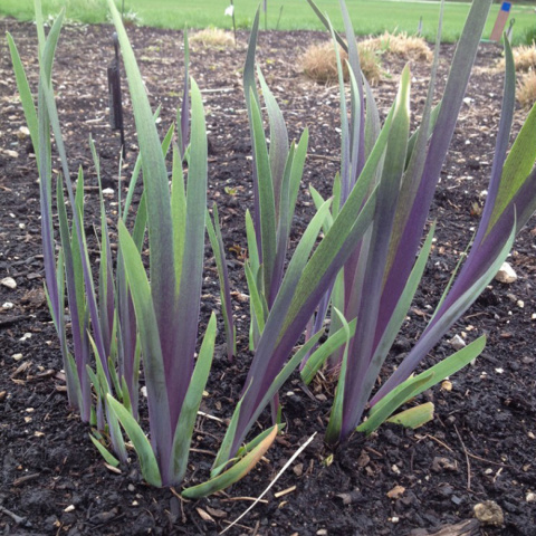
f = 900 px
Input: Let me know the length of the dry grass clump near x=327, y=63. [feet] Just the number.
Output: 0.9
Input: which of the black plastic stake near x=116, y=95 and the dry grass clump near x=327, y=63 does the camera see from farther away
Output: dry grass clump
